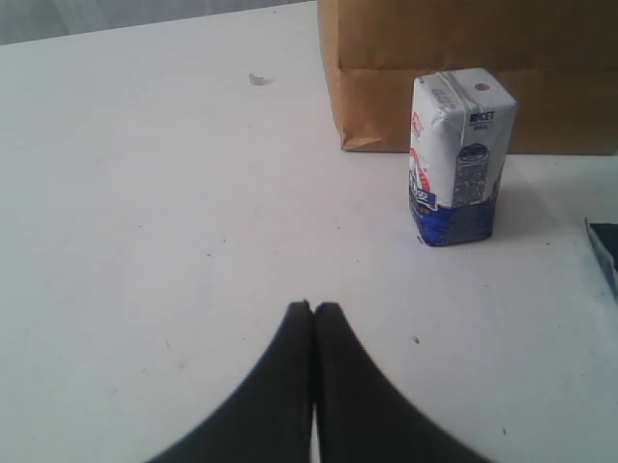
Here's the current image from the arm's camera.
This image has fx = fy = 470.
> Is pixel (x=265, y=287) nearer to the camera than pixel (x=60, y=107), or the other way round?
Pixel (x=265, y=287) is nearer.
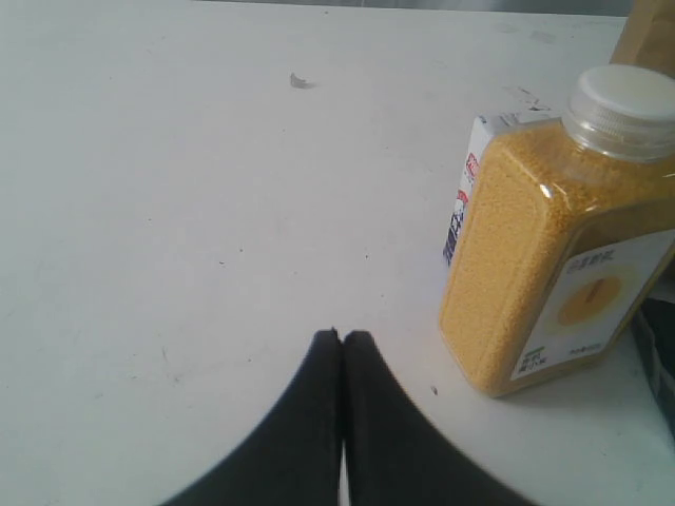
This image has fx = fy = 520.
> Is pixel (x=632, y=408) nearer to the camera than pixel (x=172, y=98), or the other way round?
Pixel (x=632, y=408) is nearer.
